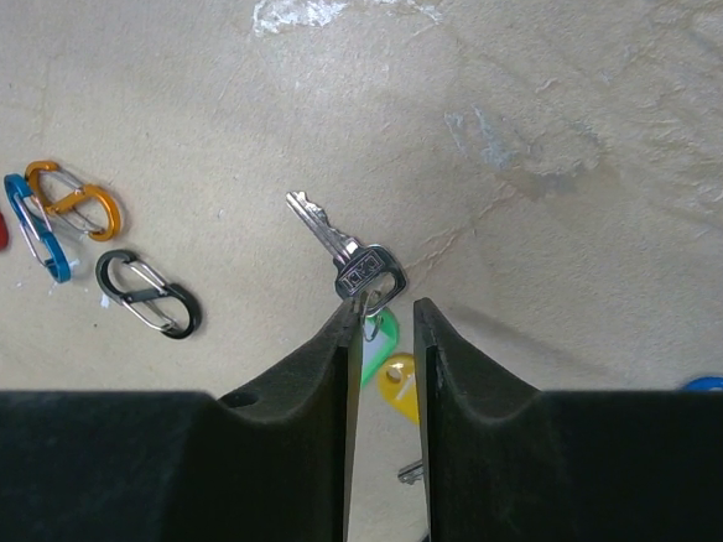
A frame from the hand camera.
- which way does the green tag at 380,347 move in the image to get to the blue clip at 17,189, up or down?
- Up
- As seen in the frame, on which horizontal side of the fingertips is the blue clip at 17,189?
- Left
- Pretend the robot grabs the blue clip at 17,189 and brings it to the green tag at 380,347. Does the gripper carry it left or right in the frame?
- Right
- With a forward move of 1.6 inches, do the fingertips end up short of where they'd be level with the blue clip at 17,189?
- Yes
